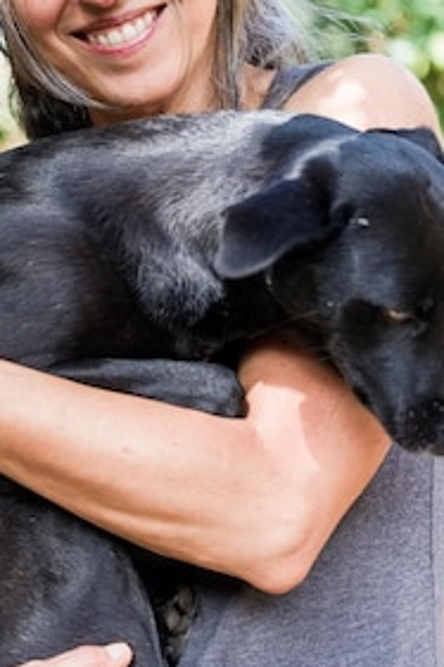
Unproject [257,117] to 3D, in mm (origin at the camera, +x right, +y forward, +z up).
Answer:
(44, 2024, 265)

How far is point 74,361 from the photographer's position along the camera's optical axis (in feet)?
6.43

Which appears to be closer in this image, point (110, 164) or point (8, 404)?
point (8, 404)

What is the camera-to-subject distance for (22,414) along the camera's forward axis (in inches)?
67.6

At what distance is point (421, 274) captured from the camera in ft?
6.04

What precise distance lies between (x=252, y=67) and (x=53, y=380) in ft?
2.16

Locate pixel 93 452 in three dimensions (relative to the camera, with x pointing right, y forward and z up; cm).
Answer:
(-13, 171, -12)

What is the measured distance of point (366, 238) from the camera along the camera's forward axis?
72.8 inches

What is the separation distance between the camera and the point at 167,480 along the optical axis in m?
1.70

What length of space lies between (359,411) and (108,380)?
11.9 inches

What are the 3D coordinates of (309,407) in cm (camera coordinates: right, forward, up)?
(9, 181, -8)

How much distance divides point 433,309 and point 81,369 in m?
0.41

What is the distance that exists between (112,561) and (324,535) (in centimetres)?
26

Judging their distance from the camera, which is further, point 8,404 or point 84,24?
point 84,24

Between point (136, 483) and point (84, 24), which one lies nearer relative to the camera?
point (136, 483)

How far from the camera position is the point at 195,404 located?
1.91 metres

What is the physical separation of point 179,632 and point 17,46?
0.79 metres

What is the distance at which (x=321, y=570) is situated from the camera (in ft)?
6.18

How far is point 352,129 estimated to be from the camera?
1.96 meters

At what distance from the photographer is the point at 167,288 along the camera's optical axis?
6.48 feet

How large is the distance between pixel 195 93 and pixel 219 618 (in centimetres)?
69
